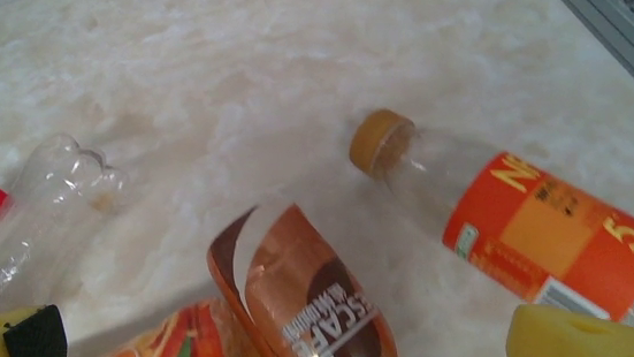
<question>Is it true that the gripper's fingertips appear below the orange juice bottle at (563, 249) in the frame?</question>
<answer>yes</answer>
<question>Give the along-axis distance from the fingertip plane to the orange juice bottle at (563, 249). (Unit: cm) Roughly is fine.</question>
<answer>~8cm</answer>
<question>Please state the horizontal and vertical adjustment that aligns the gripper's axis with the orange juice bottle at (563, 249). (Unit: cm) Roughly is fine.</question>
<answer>12cm right; 4cm down</answer>
